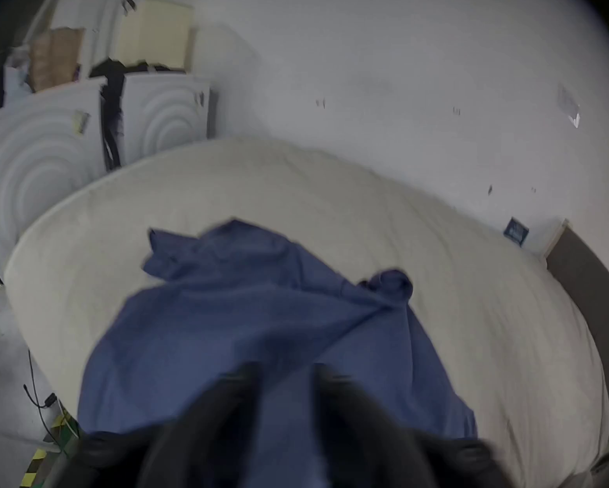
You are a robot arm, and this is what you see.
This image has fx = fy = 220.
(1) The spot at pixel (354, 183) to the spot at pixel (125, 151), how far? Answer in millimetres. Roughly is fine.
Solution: Close to 888 millimetres.
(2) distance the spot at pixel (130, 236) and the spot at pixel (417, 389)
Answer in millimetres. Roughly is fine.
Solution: roughly 478 millimetres
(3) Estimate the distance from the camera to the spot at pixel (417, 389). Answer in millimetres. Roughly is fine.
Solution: It's roughly 200 millimetres from the lens.
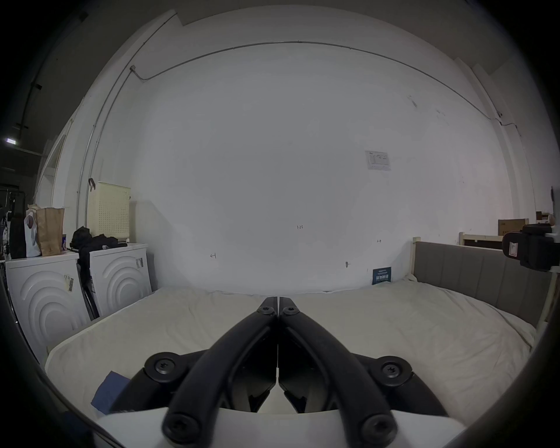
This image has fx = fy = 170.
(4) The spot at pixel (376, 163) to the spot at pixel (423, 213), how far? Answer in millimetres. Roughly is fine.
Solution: Close to 630 millimetres.
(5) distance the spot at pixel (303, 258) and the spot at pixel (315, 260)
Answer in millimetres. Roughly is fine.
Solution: roughly 85 millimetres
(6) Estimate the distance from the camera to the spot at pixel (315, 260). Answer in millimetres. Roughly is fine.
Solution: It's roughly 1126 millimetres from the lens.
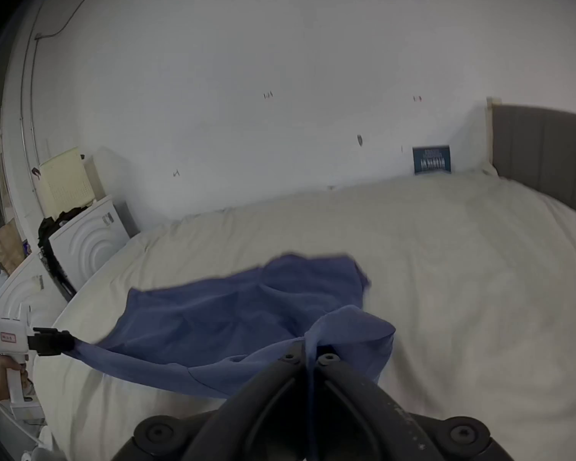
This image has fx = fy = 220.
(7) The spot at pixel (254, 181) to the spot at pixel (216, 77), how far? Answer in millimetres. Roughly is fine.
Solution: Close to 550 millimetres.
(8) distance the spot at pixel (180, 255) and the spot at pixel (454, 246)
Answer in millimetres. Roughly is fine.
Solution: roughly 769 millimetres
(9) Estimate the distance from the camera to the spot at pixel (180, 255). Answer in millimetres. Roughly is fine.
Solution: It's roughly 682 millimetres from the lens.
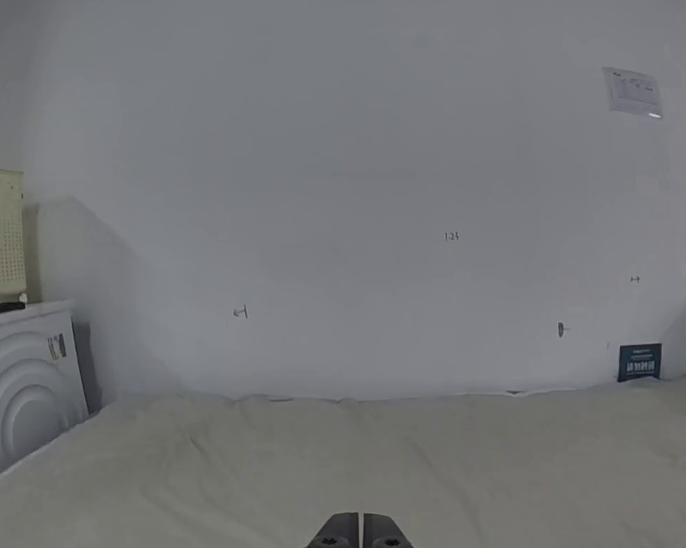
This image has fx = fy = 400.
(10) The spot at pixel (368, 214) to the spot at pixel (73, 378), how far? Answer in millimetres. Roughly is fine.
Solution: Close to 1090 millimetres.
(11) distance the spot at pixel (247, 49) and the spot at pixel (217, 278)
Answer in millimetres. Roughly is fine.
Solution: roughly 756 millimetres
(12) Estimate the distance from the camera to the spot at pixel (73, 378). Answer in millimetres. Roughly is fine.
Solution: It's roughly 1116 millimetres from the lens.
